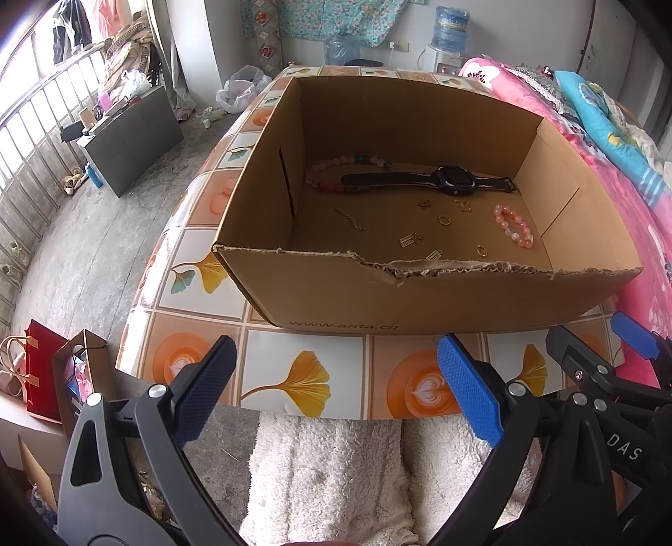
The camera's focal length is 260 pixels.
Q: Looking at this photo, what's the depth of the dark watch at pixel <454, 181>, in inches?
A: 10.3
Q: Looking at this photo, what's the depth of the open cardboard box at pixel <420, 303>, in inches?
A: 5.1
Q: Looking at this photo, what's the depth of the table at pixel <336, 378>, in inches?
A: 7.0
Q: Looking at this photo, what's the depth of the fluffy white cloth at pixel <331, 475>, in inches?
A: 5.9
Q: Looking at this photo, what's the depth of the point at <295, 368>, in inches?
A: 7.1
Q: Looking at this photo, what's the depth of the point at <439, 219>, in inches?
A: 9.9
